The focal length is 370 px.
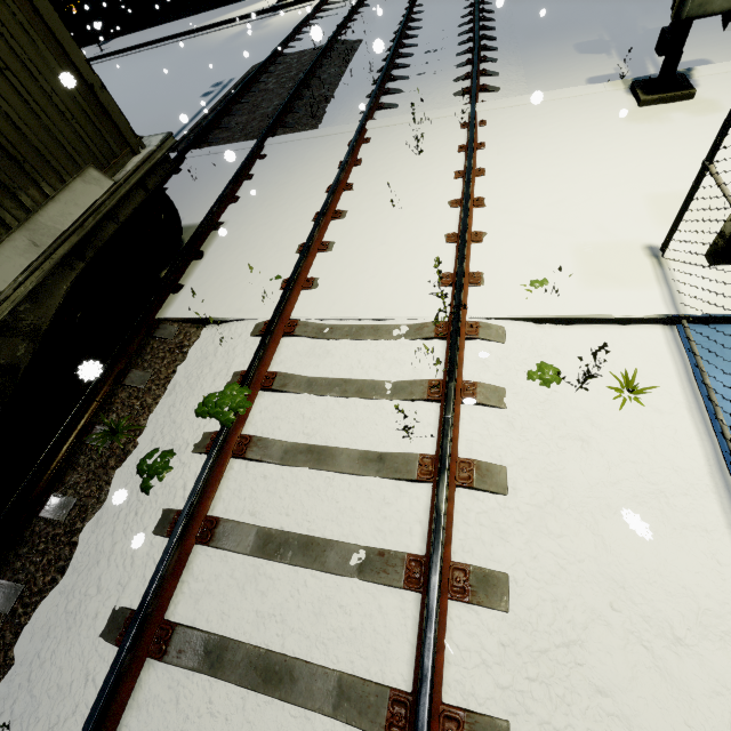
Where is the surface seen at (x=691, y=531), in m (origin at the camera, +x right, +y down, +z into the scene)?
(2.28, 1.16, 2.55)

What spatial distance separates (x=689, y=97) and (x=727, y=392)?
5102 mm

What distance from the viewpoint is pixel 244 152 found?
312 inches

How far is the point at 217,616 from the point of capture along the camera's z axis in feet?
9.18

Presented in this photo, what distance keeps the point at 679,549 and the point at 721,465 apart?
0.77 meters

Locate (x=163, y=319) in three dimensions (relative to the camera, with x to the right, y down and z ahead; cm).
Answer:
(-283, -65, 514)

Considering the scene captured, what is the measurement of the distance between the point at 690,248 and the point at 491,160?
300 cm

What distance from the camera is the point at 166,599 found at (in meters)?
2.85

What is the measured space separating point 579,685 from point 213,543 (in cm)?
274

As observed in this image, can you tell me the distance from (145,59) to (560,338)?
82.2 feet

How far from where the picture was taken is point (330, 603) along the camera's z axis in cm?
269

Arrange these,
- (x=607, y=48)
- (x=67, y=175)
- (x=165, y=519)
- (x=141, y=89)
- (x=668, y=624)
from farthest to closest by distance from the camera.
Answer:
(x=141, y=89) → (x=607, y=48) → (x=67, y=175) → (x=165, y=519) → (x=668, y=624)

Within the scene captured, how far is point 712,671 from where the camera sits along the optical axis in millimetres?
2141

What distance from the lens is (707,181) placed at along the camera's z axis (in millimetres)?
4320

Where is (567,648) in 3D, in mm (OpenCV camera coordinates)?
(1286, 1804, 2332)

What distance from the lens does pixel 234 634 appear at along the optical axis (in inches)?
106

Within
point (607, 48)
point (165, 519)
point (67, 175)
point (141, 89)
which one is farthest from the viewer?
point (141, 89)

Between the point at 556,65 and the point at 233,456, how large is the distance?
984 centimetres

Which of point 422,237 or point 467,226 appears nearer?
point 467,226

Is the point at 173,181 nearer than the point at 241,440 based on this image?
No

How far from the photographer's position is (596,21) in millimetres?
8641

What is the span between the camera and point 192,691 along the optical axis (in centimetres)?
255

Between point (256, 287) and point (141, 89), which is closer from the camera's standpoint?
point (256, 287)
